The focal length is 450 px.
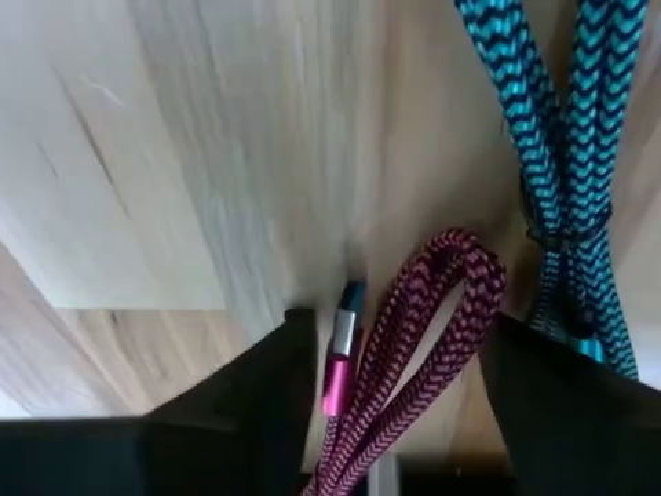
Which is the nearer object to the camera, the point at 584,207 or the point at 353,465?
the point at 584,207

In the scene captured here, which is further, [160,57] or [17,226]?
[17,226]

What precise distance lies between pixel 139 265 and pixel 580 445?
0.090m

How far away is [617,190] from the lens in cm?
7.7

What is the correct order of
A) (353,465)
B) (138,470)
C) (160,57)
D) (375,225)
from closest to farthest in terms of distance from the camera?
(138,470)
(160,57)
(375,225)
(353,465)

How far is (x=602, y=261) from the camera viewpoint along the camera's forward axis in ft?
0.265

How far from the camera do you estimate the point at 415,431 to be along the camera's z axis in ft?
0.472

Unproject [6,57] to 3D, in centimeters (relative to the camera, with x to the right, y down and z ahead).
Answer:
(-4.9, -2.9, 7.0)

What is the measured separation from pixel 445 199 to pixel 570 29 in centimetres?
3.2

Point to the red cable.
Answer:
[416, 343]

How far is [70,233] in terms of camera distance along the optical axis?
3.68 inches

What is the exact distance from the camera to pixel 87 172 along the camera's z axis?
83 millimetres

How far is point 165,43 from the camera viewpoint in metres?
0.066

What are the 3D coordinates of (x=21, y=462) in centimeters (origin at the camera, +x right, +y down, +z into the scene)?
(-2.5, 1.8, 3.8)

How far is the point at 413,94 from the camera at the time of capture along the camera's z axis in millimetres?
68

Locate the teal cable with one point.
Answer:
(573, 164)

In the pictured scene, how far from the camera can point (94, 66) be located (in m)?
0.070

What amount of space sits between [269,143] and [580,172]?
0.167 feet

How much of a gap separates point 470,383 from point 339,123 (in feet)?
0.284
